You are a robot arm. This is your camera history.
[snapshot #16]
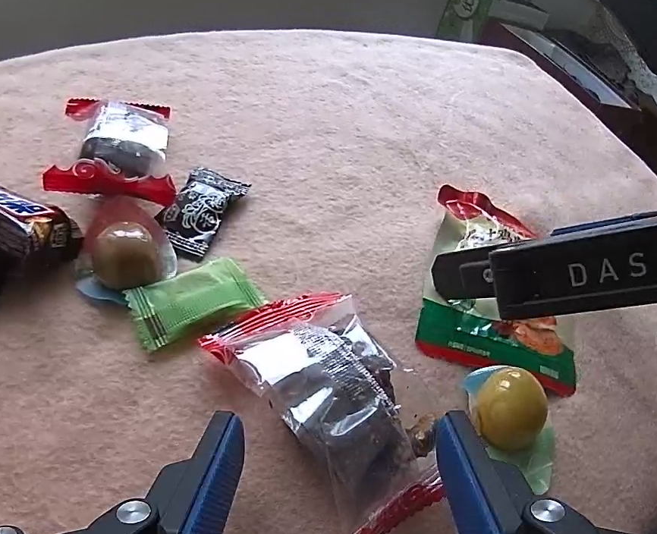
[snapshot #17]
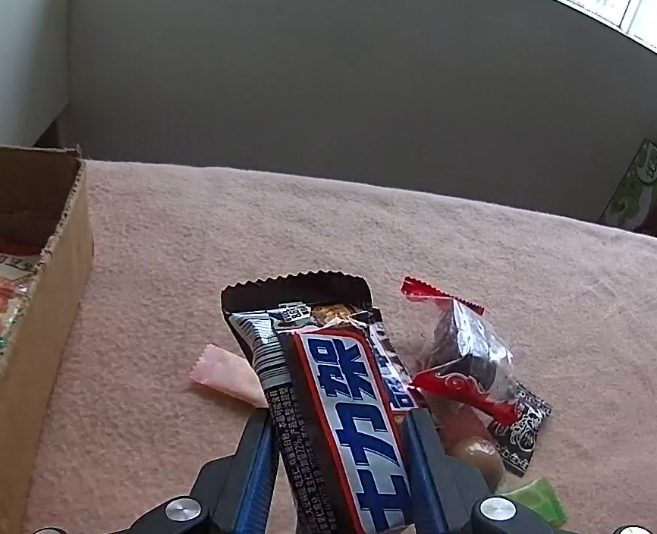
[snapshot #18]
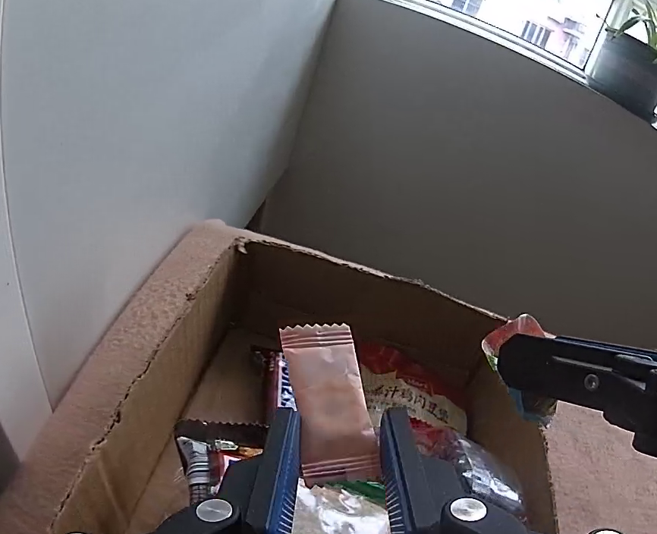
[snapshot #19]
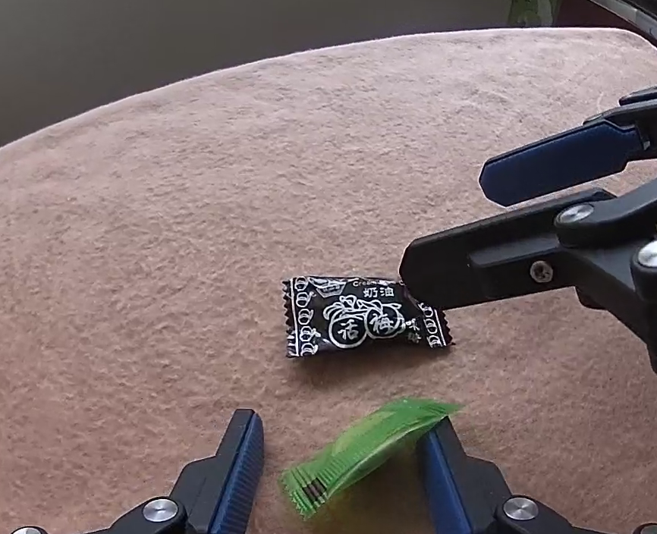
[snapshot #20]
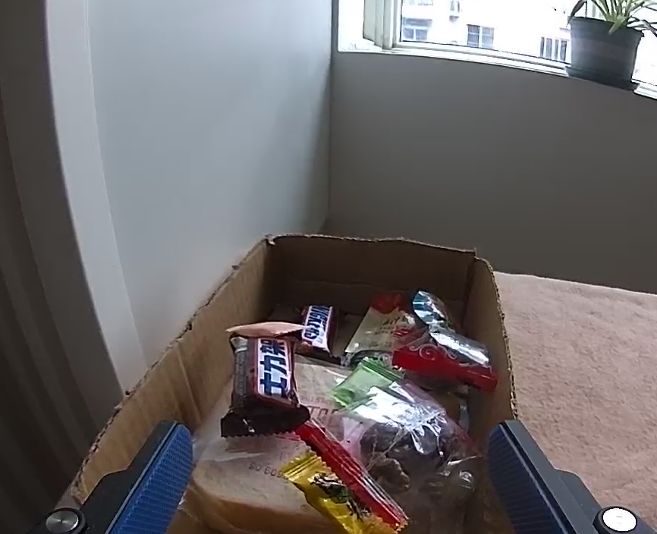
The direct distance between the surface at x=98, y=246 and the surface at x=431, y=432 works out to 20.0 centimetres.
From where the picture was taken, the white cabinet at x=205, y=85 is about 35.9 centimetres away.
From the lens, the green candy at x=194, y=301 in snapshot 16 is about 15.5 centimetres away.
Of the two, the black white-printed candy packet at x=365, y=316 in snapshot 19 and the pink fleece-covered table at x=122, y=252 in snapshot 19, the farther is the pink fleece-covered table.
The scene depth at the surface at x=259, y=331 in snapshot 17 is 10.9 centimetres.
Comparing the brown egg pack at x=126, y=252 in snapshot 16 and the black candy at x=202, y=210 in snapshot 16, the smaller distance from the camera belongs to the brown egg pack.
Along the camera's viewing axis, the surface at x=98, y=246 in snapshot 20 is 24.0 centimetres out.
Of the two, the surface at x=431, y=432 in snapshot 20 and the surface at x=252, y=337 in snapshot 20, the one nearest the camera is the surface at x=431, y=432 in snapshot 20.
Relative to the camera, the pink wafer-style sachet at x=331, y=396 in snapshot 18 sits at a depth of 12.2 centimetres.
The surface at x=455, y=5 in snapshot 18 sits 123.4 centimetres from the camera.
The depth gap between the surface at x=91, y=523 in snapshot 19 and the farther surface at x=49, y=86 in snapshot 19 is 45.2 centimetres.
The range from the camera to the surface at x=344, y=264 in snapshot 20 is 35.3 centimetres.
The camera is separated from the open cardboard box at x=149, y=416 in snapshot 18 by 17.1 centimetres.
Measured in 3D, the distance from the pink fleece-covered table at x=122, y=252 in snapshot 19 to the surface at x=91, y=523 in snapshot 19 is 10.0 centimetres.
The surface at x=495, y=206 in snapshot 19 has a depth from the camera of 18.3 centimetres.
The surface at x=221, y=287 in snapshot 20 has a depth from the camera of 28.3 centimetres.
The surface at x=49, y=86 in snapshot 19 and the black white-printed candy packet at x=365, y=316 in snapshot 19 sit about 65.2 centimetres from each other.
